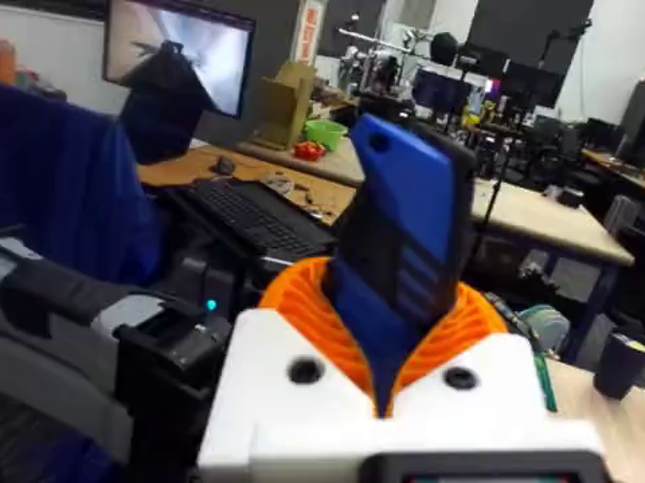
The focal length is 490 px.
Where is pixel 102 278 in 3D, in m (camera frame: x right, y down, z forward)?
(-0.610, 0.103, 1.438)

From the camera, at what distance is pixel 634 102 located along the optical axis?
5.19 meters

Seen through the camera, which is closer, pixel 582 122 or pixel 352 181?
pixel 352 181

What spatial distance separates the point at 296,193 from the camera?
174.4 cm

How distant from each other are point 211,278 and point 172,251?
0.570ft

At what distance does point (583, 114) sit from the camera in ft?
18.47

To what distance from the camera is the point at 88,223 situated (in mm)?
1415

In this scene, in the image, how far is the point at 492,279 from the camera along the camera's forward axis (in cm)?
228.7

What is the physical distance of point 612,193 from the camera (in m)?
4.44

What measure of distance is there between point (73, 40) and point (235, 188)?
1.56 m

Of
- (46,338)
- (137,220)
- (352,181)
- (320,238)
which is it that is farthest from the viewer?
(352,181)

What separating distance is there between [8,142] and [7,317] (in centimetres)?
121.0

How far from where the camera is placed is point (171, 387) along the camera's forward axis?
1.155ft

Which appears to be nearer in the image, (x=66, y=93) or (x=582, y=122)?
(x=66, y=93)

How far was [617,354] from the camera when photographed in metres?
0.77

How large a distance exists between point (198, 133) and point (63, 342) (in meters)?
1.82

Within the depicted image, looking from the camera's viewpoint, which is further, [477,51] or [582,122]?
[582,122]

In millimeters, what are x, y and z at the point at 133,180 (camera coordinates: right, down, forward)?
(-512, -168, 1393)

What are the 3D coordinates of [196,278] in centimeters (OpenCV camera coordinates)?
(-37.6, 11.2, 152.8)

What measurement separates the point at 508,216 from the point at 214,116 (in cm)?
134.1

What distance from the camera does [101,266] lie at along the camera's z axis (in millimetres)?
1436

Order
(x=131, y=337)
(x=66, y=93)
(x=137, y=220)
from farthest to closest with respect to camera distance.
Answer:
(x=66, y=93) → (x=137, y=220) → (x=131, y=337)

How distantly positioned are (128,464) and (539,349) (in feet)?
2.68
